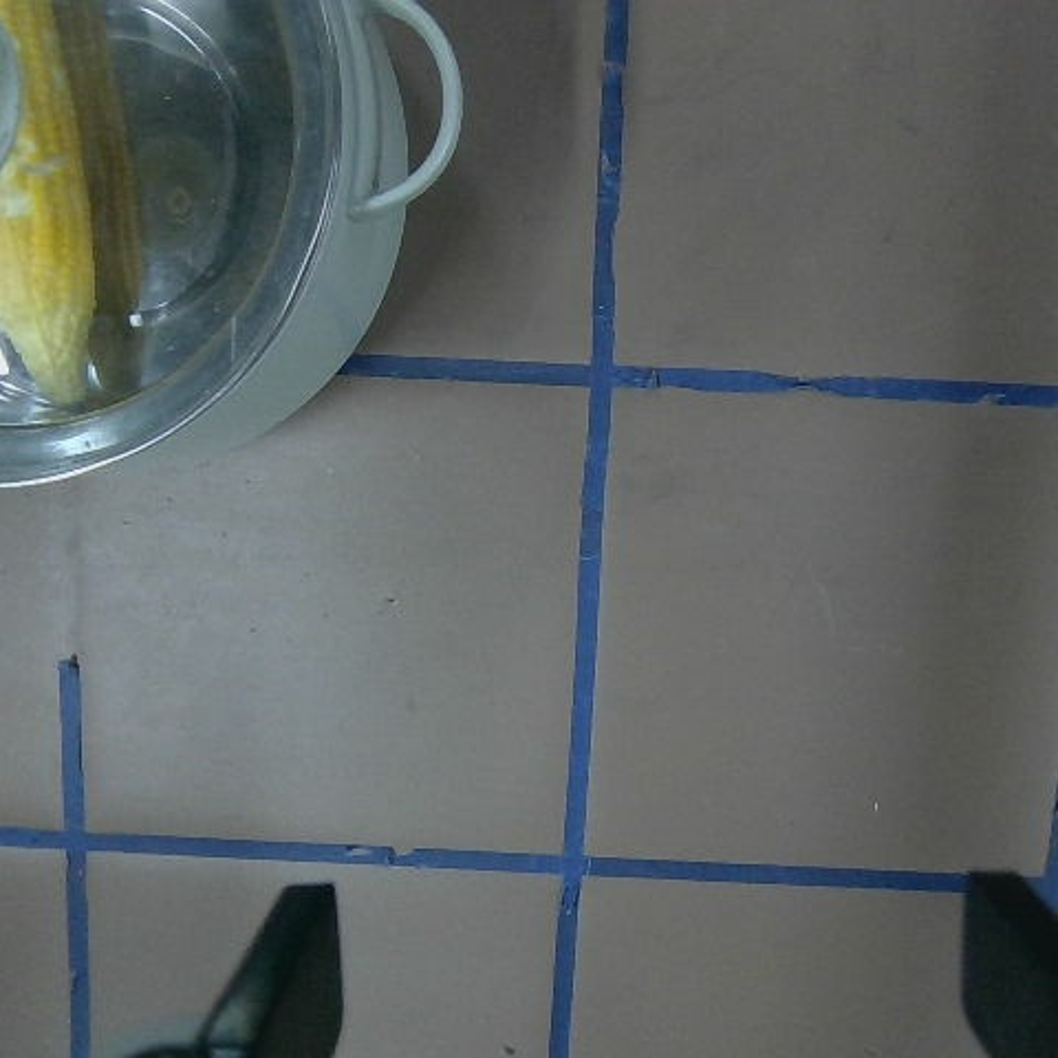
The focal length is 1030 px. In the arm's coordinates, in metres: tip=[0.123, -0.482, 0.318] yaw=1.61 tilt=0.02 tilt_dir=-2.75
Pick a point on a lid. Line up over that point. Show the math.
Lid: at (95, 177)
Spot straight below the gripper: (600, 587)
Gap right in the image ≈ -0.196 m
Gap up in the image ≈ 0.178 m
Image right, in the arm's axes = (cos(yaw), sin(yaw)) = (cos(1.61), sin(1.61)) = (-0.039, 0.999)
Image up, in the arm's axes = (-sin(yaw), cos(yaw)) = (-0.999, -0.039)
Move = gap right × image right + gap up × image up = -0.196 × (-0.039, 0.999) + 0.178 × (-0.999, -0.039) = (-0.170, -0.203) m
Goal = tip + move = (0.123, -0.482) + (-0.170, -0.203) = (-0.047, -0.685) m
Distance to move = √((-0.170)² + (-0.203)²) = 0.265 m
Lined up before the move (within 0.02 m)? 0.265 ≥ 0.02, so no
